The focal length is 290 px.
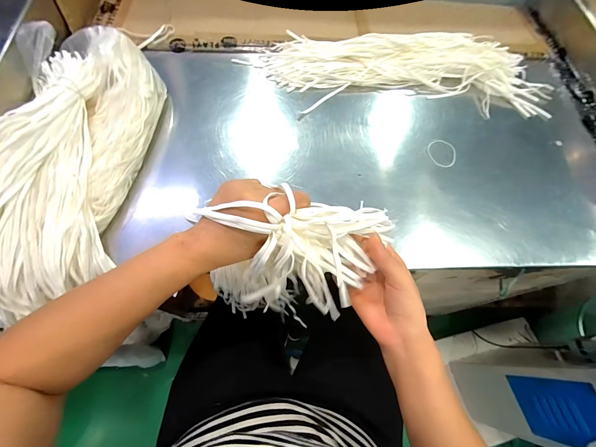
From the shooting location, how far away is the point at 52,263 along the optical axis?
0.388 metres

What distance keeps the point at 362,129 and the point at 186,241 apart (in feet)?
1.338

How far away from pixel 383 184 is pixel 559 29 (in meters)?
0.611

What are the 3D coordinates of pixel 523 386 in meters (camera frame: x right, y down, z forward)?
(0.567, 0.412, 0.731)

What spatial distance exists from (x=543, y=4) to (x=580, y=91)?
0.280 metres

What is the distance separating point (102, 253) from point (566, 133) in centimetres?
85.6

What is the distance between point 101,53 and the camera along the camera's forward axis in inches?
19.42

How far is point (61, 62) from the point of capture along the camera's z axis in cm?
48.4

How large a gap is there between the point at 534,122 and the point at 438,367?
1.846ft

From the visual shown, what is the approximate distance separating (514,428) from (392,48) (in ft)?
3.856

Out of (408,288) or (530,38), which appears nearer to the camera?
(408,288)

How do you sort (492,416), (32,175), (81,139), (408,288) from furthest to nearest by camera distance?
1. (492,416)
2. (81,139)
3. (32,175)
4. (408,288)

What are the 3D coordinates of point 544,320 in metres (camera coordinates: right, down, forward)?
(0.917, 0.360, 1.082)

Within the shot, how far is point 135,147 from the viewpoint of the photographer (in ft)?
1.599

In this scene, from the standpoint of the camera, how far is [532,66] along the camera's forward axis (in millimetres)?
662

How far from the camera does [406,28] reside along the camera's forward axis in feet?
2.345

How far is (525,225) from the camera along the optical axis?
1.603 feet

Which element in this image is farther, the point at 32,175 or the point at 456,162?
the point at 456,162

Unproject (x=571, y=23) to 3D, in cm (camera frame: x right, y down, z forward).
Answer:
(61.1, -44.8, 64.8)

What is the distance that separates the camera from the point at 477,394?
3.362 feet

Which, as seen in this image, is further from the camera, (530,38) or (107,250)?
(530,38)

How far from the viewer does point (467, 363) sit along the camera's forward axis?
104.8 cm

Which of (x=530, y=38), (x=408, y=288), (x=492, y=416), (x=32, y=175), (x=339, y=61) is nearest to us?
(x=408, y=288)
